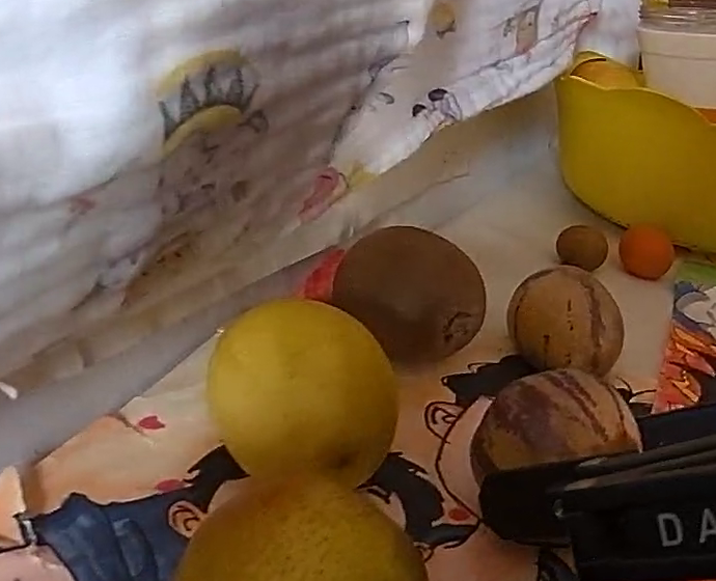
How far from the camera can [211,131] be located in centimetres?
15.5

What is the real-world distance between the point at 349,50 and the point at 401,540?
13.2 cm

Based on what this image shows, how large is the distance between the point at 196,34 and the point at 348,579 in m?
0.103

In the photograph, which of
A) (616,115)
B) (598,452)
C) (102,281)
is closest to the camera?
(102,281)

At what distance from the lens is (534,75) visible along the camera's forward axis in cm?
42.2

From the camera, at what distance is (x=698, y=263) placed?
46.8 cm

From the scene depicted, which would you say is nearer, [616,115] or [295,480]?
[295,480]

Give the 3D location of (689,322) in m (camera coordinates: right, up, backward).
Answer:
(0.173, -0.011, -0.378)

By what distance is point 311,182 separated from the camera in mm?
243

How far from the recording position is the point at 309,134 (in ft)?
0.693

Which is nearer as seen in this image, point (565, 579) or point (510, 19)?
point (565, 579)

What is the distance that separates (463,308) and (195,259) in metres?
0.128

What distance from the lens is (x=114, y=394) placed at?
0.240 m

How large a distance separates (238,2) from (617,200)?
377mm

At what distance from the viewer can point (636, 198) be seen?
0.462m

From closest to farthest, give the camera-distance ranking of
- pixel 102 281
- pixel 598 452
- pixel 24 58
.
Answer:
pixel 24 58 → pixel 102 281 → pixel 598 452

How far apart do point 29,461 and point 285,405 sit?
80 mm

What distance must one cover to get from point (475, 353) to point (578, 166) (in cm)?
22.1

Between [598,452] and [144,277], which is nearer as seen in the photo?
[144,277]

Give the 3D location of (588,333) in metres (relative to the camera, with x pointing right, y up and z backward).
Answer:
(0.091, -0.015, -0.296)

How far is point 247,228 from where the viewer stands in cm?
21.4

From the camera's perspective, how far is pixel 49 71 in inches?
4.37

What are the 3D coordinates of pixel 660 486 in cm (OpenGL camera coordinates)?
(5.3, -3.2, -12.3)
